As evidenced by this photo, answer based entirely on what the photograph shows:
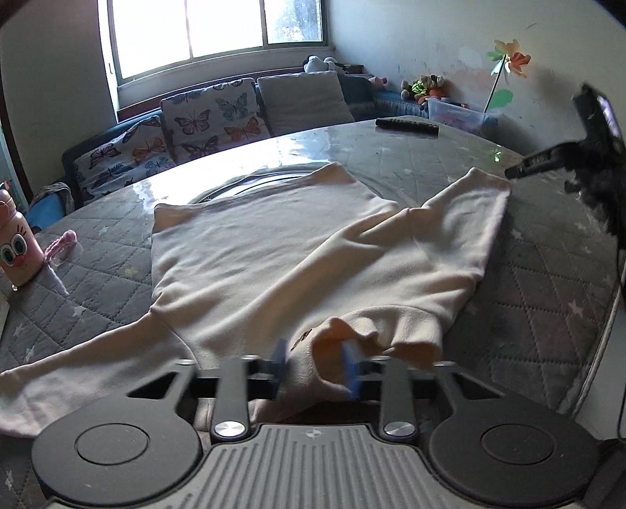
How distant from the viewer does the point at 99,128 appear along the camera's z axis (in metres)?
1.300

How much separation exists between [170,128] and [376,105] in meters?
1.516

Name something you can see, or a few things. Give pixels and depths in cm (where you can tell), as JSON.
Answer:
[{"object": "grey quilted table", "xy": [540, 313], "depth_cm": 20.4}, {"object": "pink bottle", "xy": [15, 243]}, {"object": "cream long-sleeved sweatshirt", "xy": [274, 257], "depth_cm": 28.2}, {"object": "round glass turntable", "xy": [270, 179]}]

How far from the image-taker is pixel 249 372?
0.314ft

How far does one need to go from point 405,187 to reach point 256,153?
30.9 cm

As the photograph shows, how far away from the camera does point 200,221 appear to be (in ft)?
1.138

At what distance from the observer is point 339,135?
596 millimetres

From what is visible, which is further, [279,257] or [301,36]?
[301,36]

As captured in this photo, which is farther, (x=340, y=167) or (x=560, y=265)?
(x=340, y=167)

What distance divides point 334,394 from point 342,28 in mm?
3089

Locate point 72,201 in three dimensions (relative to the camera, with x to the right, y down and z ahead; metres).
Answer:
(-1.356, -0.413, 1.159)

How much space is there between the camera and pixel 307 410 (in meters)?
0.160

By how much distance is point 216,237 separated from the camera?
1.040 ft

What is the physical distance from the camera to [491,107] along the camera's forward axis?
1.243m

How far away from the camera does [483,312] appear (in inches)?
8.43

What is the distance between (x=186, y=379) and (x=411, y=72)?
2414 millimetres

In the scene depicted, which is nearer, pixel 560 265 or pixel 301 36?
pixel 560 265

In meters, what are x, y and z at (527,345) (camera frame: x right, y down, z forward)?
(0.170, 0.056, 0.183)
